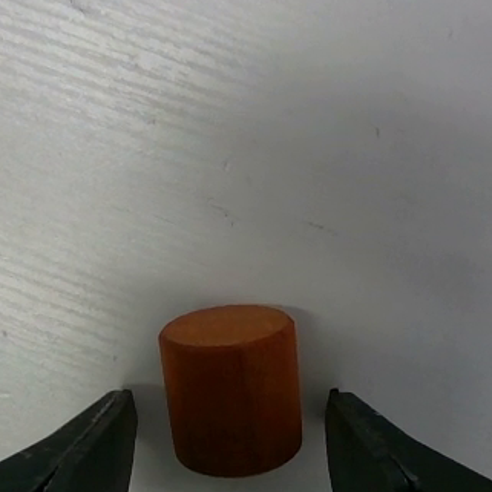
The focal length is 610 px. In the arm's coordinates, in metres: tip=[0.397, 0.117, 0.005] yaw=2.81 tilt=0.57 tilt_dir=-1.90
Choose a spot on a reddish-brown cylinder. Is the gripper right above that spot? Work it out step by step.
Reddish-brown cylinder: at (232, 388)
Spot straight below the gripper: (227, 403)
Gap right in the picture ≈ 0.001 m
Gap up in the picture ≈ 0.014 m
Picture right, in the arm's axes = (cos(yaw), sin(yaw)) = (cos(2.81), sin(2.81)) = (-0.946, 0.326)
Picture up, in the arm's axes = (-sin(yaw), cos(yaw)) = (-0.326, -0.946)
Move = gap right · picture right + gap up · picture up = 0.001 · (-0.946, 0.326) + 0.014 · (-0.326, -0.946) = (-0.006, -0.013) m
New position = tip + move = (0.397, 0.117) + (-0.006, -0.013) = (0.391, 0.104) m
Length of the move = √((-0.006)² + (-0.013)²) = 0.014 m
Lined up (within 0.02 m)? 0.014 < 0.02, so yes
